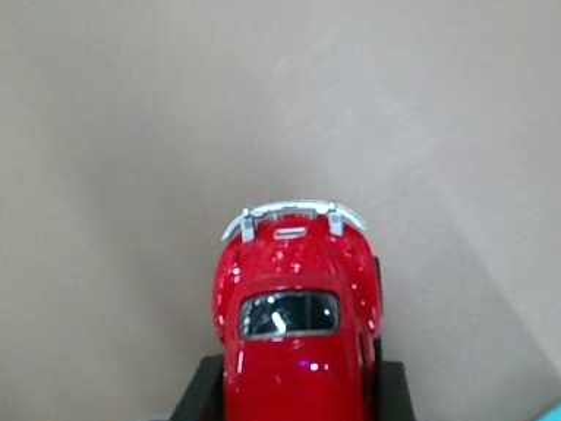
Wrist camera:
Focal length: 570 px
Prompt: Under 100 millimeters from the camera, the surface at [54, 316]?
Response: No.

Prompt: i need the depth for the surface at [415, 244]
I need it in mm. Answer in a sentence.
Response: I'd estimate 285 millimeters.

Prompt: Is the surface at [56, 172] at less than 380 millimeters from the camera?
Response: Yes.

Prompt: What's the depth of the surface at [113, 327] in this frame (mm)? Tell me briefly.
Response: 300 millimeters or so.

